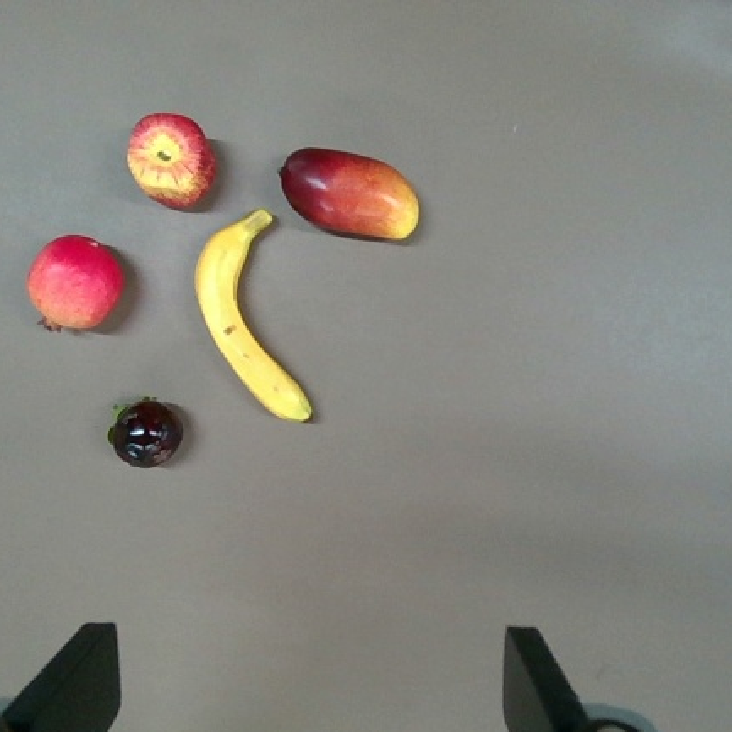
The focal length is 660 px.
Distance of the apple located at (173, 161) relative to the banana located at (237, 325)? Roughly 5.6 inches.
Teleop here, how wide is the apple so I can set the jaws? 2.8 inches or so.
Tell me the distance from the camera to the fruits. The camera is 22.6 inches from the fruits.
